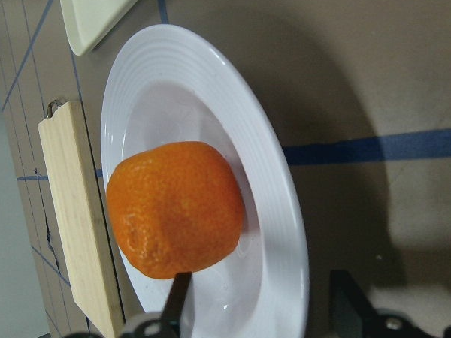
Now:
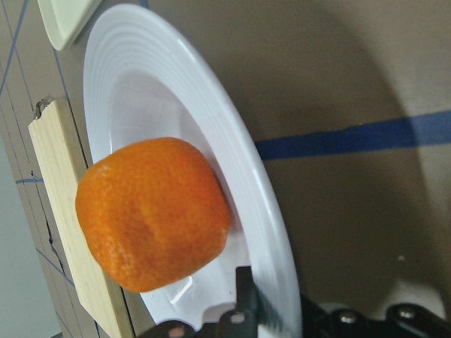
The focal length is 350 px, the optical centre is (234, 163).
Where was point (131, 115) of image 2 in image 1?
[146, 120]
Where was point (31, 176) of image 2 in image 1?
[34, 173]
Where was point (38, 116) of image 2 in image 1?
[50, 116]
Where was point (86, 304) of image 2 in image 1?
[80, 301]
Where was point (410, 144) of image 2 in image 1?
[389, 158]
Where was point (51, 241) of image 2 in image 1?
[49, 239]
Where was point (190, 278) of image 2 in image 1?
hidden
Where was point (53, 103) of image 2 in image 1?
[67, 104]
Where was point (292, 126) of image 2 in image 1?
[291, 138]
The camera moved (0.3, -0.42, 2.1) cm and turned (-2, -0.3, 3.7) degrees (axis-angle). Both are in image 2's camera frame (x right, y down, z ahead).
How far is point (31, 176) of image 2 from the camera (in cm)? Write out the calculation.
Match in image 1: (34, 173)
Lens distortion: small
Without the rotation = (34, 173) rotated by (2, 0.3, -3.7) degrees = (37, 174)
Disparity in x = 37 − 31 = 6 px, too small to triangulate
Depth by eye ≈ 81.2 cm
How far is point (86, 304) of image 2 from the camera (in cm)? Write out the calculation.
Match in image 1: (80, 301)
Lens distortion: small
Without the rotation = (80, 301) rotated by (2, 0.3, -3.7) degrees = (93, 296)
Disparity in y = 296 − 304 = -8 px, too small to triangulate
Depth by eye ≈ 56.9 cm
